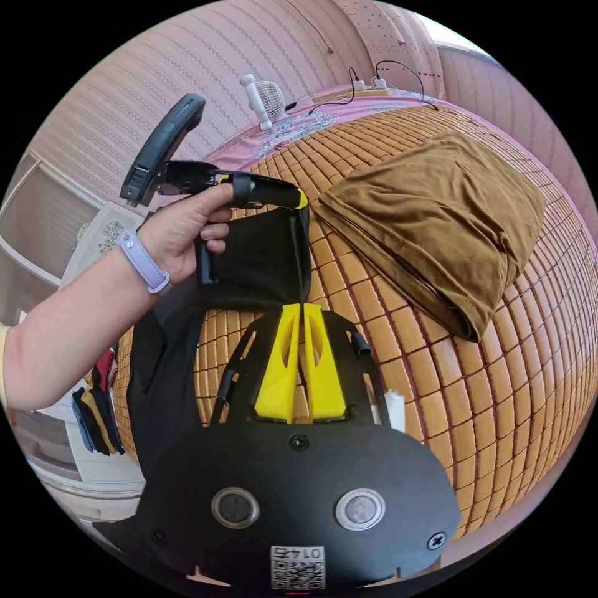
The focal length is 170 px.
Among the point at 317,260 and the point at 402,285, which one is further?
the point at 317,260

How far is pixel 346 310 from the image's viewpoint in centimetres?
17.1

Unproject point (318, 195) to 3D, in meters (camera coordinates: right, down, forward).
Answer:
(0.032, -0.176, 0.248)

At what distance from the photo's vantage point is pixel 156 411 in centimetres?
25.2

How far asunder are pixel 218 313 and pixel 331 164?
0.336 meters

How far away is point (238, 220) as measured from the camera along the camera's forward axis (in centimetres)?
30.1

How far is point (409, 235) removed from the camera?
14.8cm

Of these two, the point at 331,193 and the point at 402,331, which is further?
the point at 331,193

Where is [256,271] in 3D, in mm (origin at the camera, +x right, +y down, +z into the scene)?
(-60, -47, 241)

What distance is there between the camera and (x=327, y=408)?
0.058 metres

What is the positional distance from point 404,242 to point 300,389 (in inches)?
7.24

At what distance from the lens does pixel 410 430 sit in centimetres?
11.0

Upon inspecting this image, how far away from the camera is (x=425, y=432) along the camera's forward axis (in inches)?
4.07

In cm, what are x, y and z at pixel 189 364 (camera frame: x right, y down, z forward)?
(-18.0, 9.7, 24.4)

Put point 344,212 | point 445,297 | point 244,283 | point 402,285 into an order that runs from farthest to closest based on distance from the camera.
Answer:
point 244,283 > point 344,212 > point 402,285 > point 445,297

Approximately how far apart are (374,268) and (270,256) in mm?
142

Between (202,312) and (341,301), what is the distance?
23.4 centimetres

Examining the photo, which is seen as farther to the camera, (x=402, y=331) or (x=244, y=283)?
(x=244, y=283)

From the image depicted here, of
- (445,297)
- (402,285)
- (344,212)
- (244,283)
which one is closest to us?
(445,297)

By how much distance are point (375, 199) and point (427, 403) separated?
229 millimetres

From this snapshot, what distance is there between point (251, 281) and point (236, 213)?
217 millimetres

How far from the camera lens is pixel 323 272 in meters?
0.198

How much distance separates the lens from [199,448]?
1.53 inches
